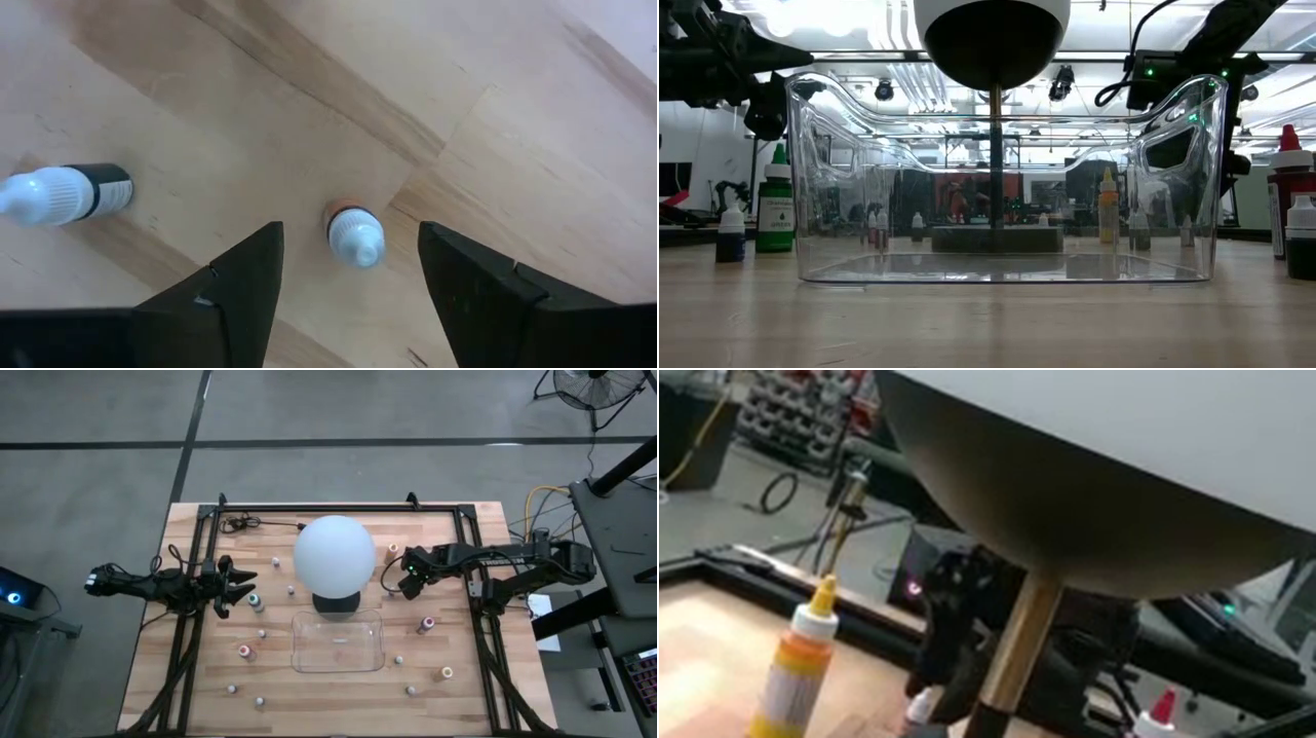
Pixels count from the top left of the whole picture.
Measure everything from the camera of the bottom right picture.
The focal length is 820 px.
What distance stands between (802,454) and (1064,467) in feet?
15.51

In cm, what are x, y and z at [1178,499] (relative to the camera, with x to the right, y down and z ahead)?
(6.1, -1.7, 26.2)

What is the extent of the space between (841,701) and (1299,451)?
0.51 m

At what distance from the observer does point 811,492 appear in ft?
15.97

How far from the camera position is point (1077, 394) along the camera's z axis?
0.852 feet

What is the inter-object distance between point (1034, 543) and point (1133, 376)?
0.228ft

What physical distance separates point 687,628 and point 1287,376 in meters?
0.59

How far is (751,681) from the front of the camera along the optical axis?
66.5 centimetres

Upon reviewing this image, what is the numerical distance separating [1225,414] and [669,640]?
55.5cm

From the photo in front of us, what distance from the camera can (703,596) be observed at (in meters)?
0.80

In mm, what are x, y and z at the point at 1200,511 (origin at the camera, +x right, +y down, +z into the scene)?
(69, -13, 263)

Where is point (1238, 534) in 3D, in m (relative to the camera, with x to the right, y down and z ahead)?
(0.083, -0.006, 0.268)

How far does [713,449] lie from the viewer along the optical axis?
172.08 inches

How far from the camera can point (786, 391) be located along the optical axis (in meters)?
4.79

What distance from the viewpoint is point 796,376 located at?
15.693 ft

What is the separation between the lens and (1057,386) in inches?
10.28

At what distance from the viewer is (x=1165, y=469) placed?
258 millimetres
